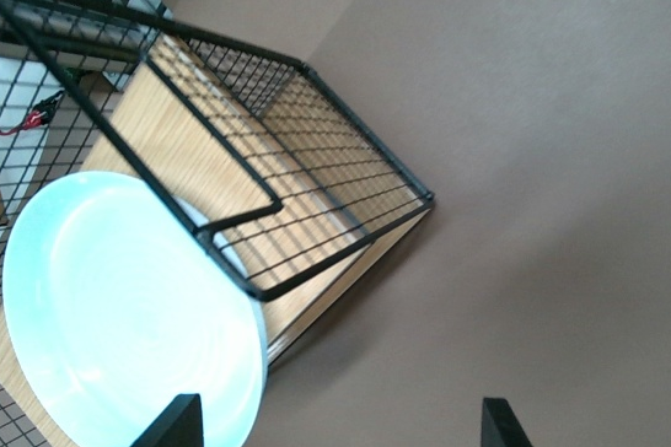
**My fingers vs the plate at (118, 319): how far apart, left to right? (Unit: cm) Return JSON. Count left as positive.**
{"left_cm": 14.5}

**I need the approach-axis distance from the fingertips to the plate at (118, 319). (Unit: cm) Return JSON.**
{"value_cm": 12.4}

